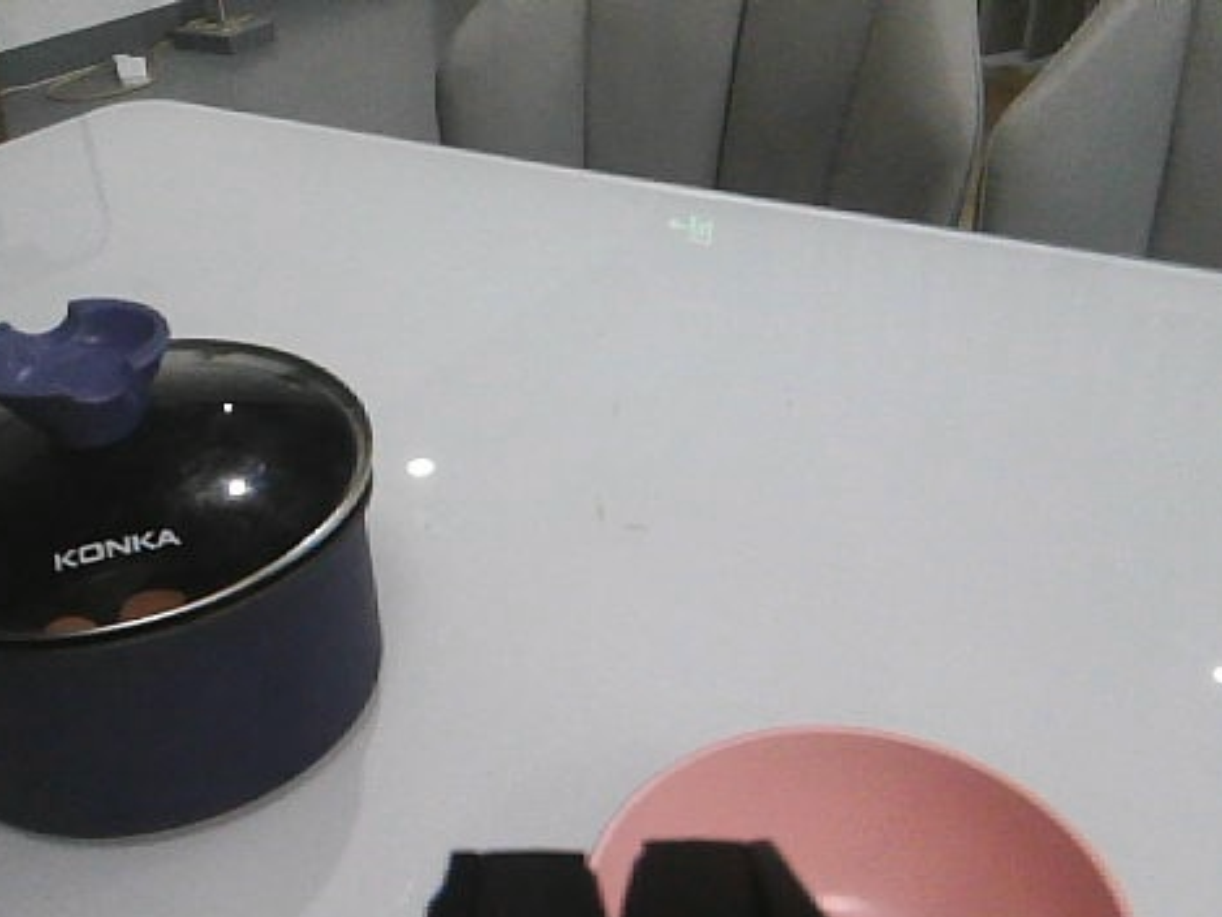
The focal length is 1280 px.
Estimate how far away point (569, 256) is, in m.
0.807
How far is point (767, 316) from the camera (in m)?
0.730
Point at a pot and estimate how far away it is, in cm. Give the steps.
Location: (102, 561)
Opposite edges: (37, 830), (145, 309)
Size in pixels = √((145 − 37)² + (830 − 309)²) = 532 px
Actual size ≈ 17.0 cm
Distance = focal length × actual size ÷ size in pixels = 1280 × 17.0 ÷ 532 = 40.9 cm
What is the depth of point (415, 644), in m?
0.500
